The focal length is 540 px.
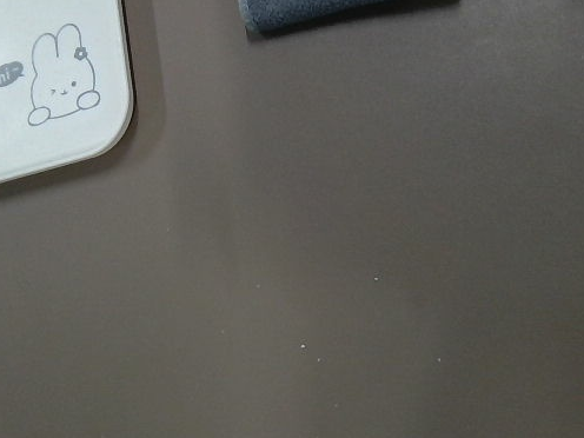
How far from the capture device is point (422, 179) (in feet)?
0.942

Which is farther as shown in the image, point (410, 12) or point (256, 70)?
point (256, 70)

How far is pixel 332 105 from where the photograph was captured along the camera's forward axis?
0.305m

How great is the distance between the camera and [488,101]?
0.278 m

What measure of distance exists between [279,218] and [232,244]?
0.108ft

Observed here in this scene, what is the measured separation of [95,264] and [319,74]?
18.6 cm

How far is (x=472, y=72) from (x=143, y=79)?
201mm

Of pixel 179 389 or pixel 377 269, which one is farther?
pixel 179 389

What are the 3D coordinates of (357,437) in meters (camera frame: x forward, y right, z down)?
(0.291, 0.034, 0.115)

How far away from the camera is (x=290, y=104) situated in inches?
12.35

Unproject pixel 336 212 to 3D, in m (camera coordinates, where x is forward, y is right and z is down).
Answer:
(0.301, 0.024, -0.004)

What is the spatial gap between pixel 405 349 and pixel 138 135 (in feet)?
0.680

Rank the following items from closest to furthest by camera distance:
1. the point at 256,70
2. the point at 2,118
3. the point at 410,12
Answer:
the point at 410,12
the point at 256,70
the point at 2,118

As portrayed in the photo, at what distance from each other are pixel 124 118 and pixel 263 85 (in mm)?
93

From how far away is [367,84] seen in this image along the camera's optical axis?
299 millimetres

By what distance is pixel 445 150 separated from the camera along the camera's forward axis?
0.284 metres

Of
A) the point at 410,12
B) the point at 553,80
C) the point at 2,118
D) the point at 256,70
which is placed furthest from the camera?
the point at 2,118

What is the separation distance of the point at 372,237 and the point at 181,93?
5.87 inches

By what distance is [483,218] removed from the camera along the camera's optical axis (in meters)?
0.276

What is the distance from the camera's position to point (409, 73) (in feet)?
0.958

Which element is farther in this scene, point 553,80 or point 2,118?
point 2,118

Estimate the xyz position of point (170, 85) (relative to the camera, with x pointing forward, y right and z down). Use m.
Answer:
(0.341, -0.077, -0.084)

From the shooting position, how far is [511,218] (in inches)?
10.70
